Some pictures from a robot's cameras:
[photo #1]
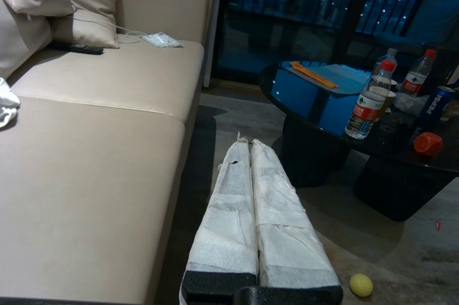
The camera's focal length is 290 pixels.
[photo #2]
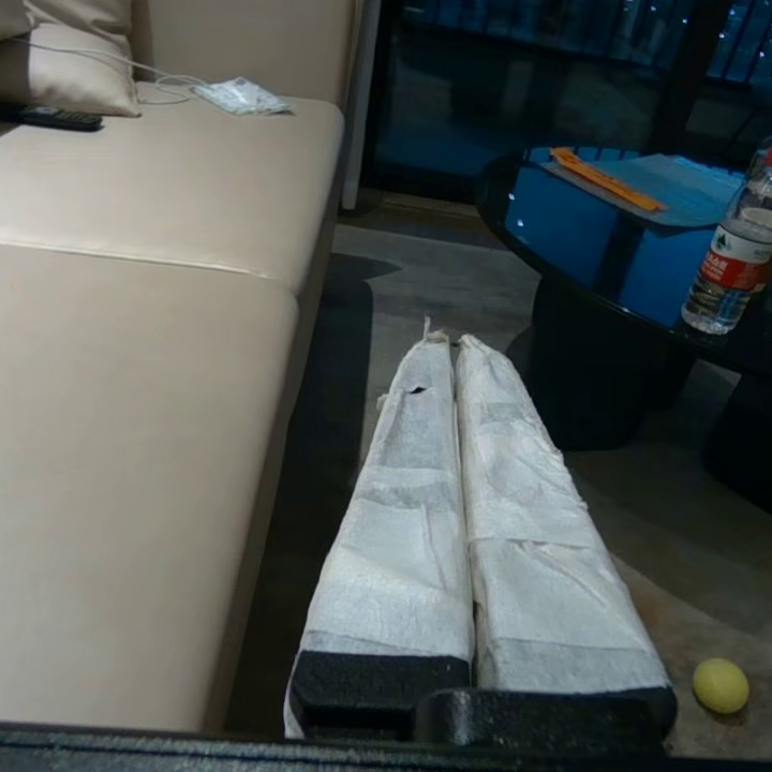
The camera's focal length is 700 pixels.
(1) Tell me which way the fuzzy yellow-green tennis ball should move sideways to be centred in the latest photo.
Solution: Left
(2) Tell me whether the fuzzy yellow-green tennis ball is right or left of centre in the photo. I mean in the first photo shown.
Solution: Right
